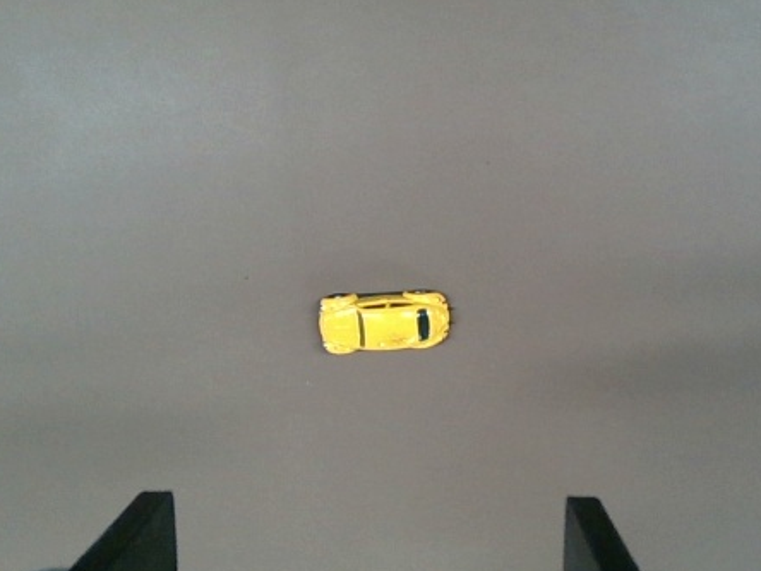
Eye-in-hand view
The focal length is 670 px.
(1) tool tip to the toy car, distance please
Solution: Roughly 357 millimeters.
